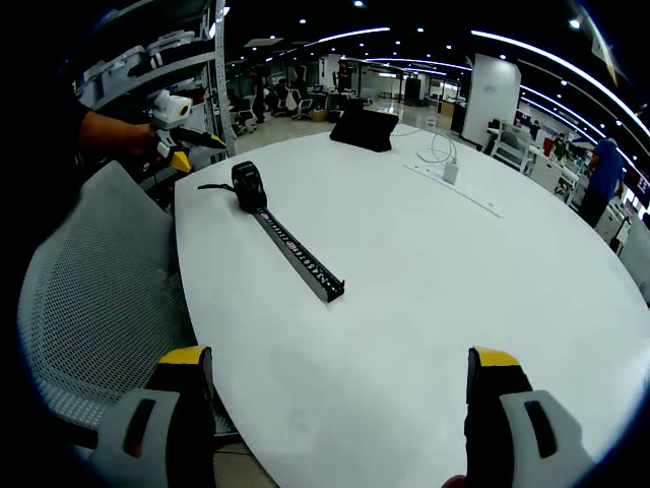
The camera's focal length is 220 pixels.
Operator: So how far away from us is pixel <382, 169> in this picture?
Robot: Around 52.7 cm.
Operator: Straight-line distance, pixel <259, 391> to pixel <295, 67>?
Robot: Straight line: 651.0 cm.
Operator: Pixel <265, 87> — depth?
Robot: Approximately 410.6 cm.
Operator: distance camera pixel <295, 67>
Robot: Its depth is about 418.9 cm.
